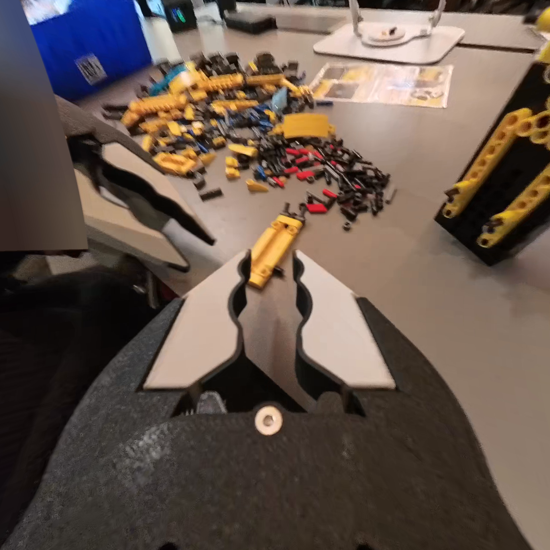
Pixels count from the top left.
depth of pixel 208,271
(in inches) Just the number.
7.8
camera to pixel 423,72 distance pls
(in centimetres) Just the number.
34.5
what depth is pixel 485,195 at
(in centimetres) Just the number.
15.4
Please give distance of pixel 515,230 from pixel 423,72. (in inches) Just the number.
13.7
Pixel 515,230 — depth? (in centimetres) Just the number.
14.4
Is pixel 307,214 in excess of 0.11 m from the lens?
yes
